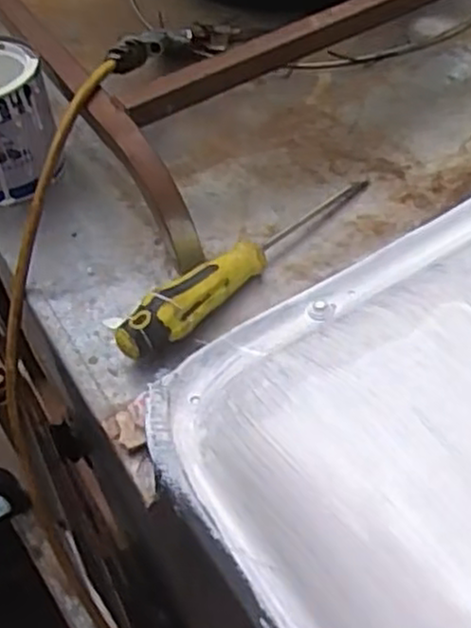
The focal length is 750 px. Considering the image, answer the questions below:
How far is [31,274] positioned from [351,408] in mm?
247

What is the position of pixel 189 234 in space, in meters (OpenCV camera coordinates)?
(-0.030, -0.052, 0.488)

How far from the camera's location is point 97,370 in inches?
18.14

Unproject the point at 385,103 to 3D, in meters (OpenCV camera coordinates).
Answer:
(0.124, -0.174, 0.612)

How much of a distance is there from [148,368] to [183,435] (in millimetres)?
53

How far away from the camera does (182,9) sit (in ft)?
2.36

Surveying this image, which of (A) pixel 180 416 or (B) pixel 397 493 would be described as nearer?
(B) pixel 397 493

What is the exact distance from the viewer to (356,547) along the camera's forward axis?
344mm

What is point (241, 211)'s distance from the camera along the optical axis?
54.6 centimetres

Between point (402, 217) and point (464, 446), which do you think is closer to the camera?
point (464, 446)

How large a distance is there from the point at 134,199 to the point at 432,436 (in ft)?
0.98

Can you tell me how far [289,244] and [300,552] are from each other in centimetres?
22.3

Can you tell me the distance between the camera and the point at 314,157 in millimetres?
579

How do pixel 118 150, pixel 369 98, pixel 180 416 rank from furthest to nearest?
pixel 369 98
pixel 118 150
pixel 180 416

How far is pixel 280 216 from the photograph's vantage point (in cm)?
53.9

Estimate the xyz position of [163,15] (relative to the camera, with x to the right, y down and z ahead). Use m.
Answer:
(-0.070, -0.290, 0.715)

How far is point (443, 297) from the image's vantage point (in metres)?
0.40

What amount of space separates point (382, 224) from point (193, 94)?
0.16m

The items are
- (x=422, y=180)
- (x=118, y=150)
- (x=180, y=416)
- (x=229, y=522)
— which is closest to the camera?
(x=229, y=522)

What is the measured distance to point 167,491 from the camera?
39.3 cm

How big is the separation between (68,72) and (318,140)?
19.9 centimetres

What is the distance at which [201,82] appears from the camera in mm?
522
